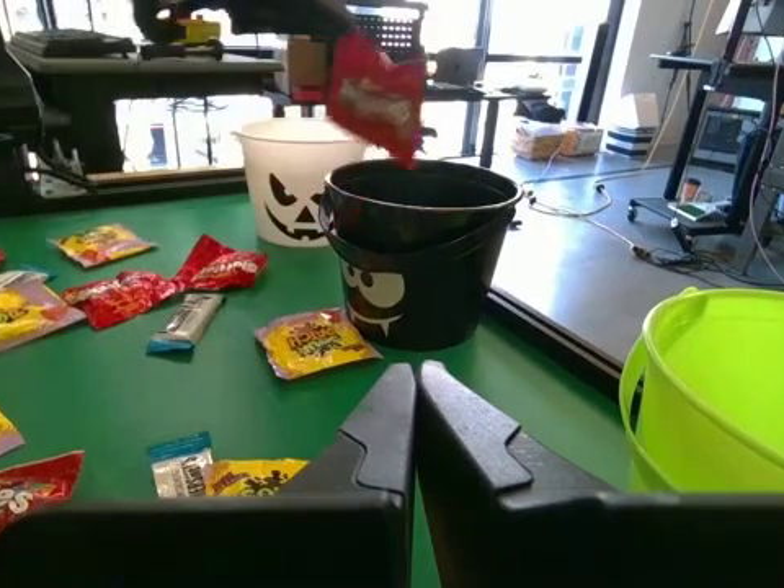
> Is the red candy packet seen at (219, 268) neither right of the centre nor in the exact middle of the photo?
yes
> Which side of the frame should the arm head for if it wants to touch the red candy packet seen at (219, 268): right or left?
left
